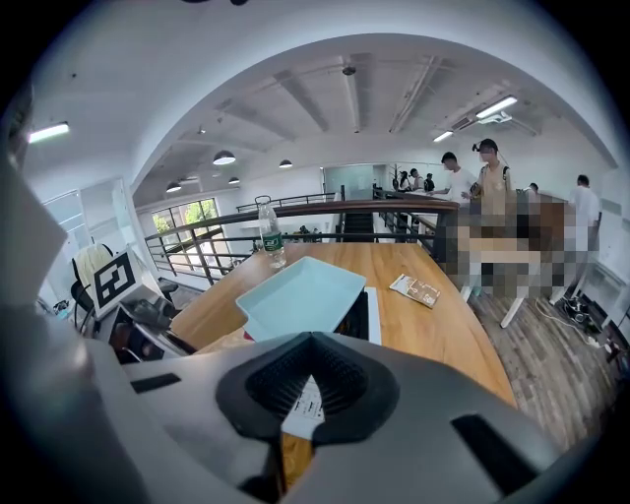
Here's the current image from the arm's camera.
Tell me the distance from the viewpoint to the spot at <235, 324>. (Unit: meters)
Around 0.397 meters.

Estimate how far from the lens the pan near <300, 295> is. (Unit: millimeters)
Around 291 millimeters.

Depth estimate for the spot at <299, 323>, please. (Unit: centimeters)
Around 23.8 centimeters.

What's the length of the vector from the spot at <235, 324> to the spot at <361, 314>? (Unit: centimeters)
Around 36.2 centimeters.

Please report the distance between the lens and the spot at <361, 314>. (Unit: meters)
Around 0.294 meters.

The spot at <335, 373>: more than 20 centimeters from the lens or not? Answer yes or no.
No.

